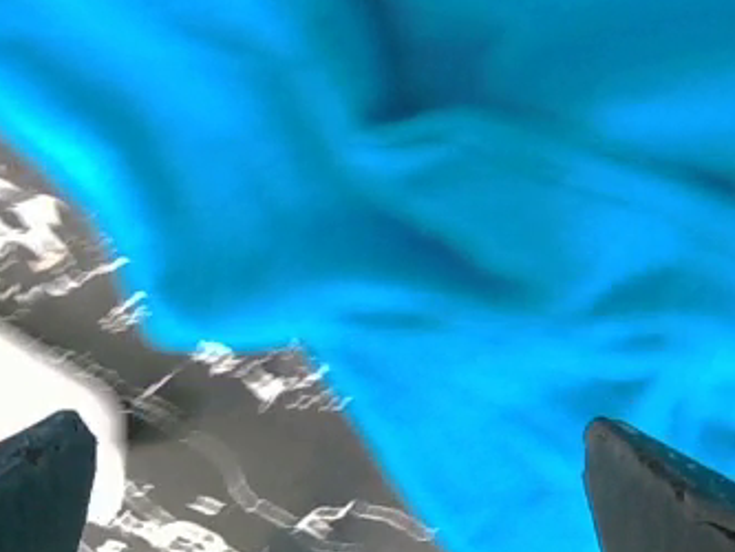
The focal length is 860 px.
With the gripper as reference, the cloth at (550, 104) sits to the right.
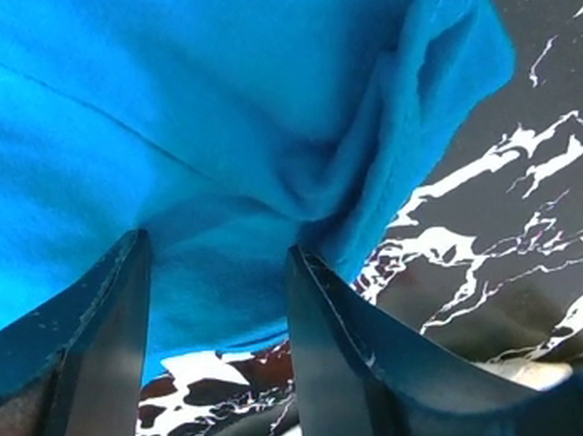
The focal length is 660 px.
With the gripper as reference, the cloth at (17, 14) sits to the left.
